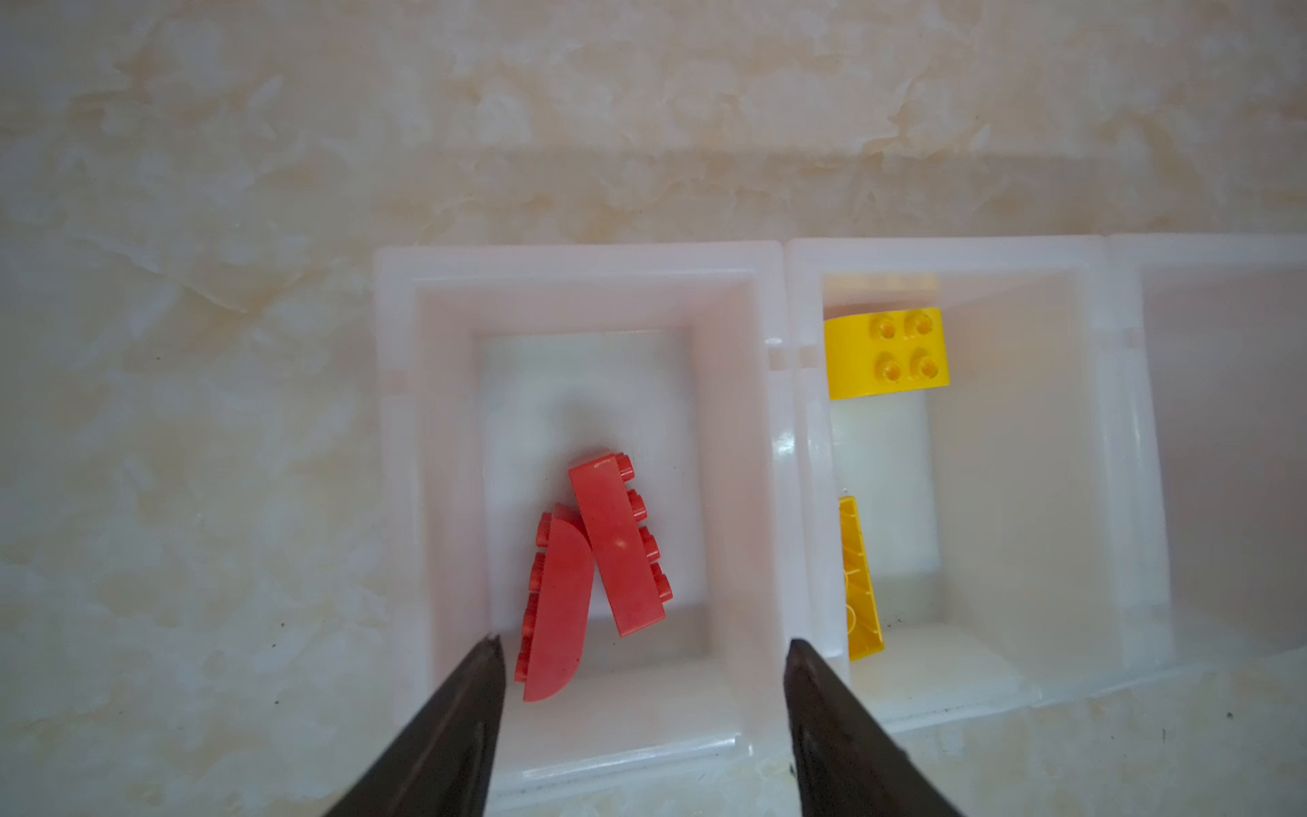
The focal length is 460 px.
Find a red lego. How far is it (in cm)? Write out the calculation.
Pixel: (623, 546)
Endpoints: (597, 459), (648, 625)
Span in pixels = √((648 − 597)² + (625 − 459)²) = 174 px
Real span ≈ 6.3 cm
Depth = focal length × real span ÷ span in pixels = 460 × 6.3 ÷ 174 = 16.7 cm
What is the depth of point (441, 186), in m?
0.206
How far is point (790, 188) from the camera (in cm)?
23.0
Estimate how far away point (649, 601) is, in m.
0.177
